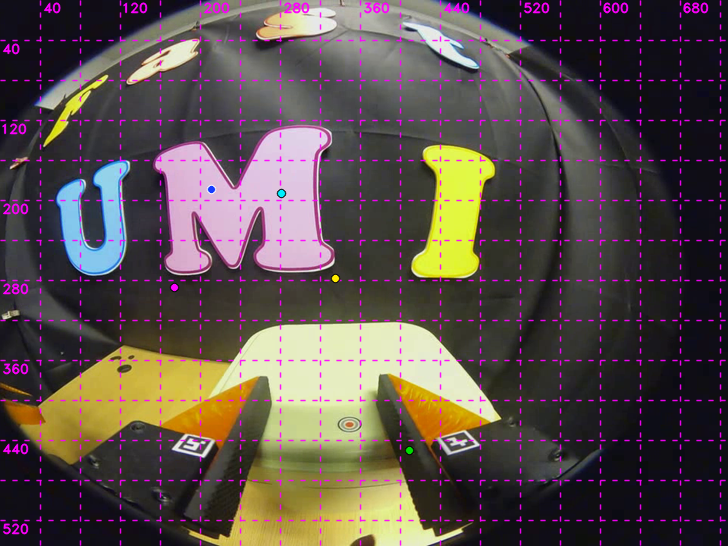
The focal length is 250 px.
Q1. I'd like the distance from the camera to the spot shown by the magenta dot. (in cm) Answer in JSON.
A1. {"estimate_cm": 40.3}

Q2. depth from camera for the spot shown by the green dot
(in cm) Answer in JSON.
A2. {"estimate_cm": 7.3}

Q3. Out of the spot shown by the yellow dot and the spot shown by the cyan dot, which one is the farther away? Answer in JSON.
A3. {"estimate": "spot shown by the yellow dot"}

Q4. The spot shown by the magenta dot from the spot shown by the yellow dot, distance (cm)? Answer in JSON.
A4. {"estimate_cm": 35.2}

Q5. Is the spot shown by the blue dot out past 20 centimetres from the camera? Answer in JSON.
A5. {"estimate": true}

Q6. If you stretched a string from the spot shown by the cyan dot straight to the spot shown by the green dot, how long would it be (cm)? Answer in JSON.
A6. {"estimate_cm": 41.3}

